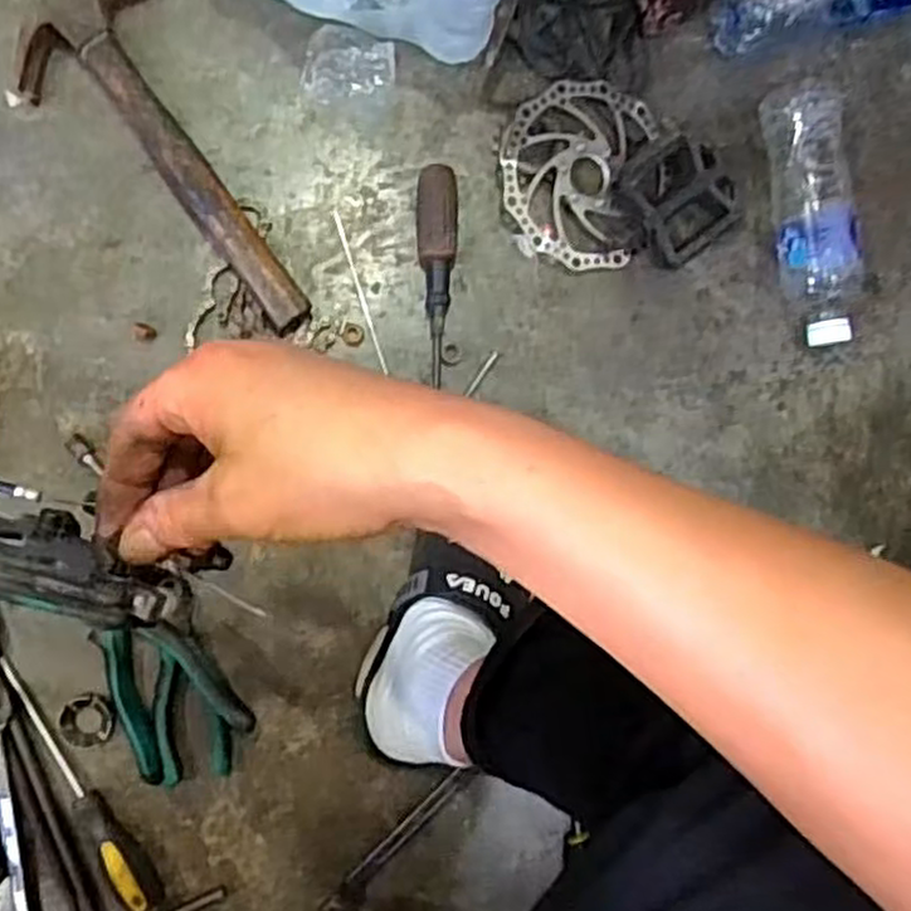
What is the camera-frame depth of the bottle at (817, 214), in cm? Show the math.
Edge pixels: (796, 85), (831, 346)
True size across the line of sight ~ 21.9 cm
Apparent size = sqrt((831 - 796)**2 + (346 - 85)**2) = 263 px
Focal length ~ 870 px
Distance from the camera = focal length * true size / apparent size = 870 * 21.9 / 263 = 72.4 cm
